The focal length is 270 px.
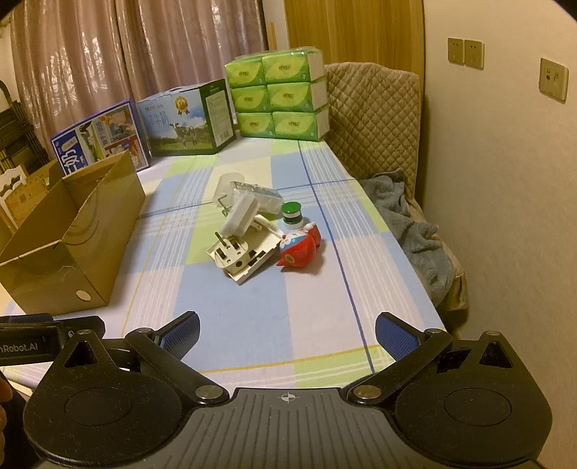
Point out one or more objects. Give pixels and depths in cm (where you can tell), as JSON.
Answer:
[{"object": "quilted chair", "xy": [371, 116], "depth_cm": 80.4}, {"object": "grey cloth", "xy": [410, 223], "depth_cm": 75.7}, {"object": "clear plastic case", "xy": [258, 193]}]

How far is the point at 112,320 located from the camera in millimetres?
317

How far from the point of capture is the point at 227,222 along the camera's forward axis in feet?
1.140

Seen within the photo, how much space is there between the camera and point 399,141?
33.61 inches

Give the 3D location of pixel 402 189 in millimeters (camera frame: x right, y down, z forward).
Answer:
(415, -216, 896)

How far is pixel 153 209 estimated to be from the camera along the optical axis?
1.757ft

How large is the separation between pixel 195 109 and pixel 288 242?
52.7 cm

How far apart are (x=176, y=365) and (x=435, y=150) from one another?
1.071m

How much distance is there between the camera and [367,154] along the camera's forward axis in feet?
2.893

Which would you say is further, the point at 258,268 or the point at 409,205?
the point at 409,205

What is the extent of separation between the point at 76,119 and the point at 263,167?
1.735 meters

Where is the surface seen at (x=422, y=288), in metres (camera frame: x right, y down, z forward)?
(0.167, 0.048, 0.301)

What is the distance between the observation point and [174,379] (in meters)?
0.060

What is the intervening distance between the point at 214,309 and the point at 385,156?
827mm

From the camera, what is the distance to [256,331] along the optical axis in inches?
11.48

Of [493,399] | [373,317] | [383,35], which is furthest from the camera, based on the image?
[383,35]

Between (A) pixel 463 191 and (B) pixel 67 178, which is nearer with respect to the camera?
(B) pixel 67 178

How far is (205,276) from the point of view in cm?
36.6
